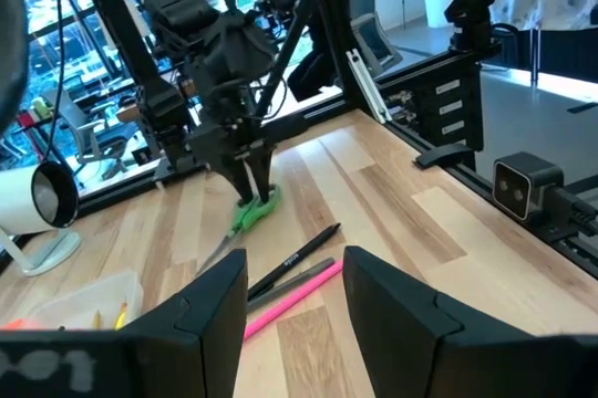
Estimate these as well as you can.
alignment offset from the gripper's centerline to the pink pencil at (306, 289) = Right by 0.027 m and down by 0.138 m.
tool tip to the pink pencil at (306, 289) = 0.240 m.
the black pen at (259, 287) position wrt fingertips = Left by 0.018 m, down by 0.148 m and forward by 0.213 m.
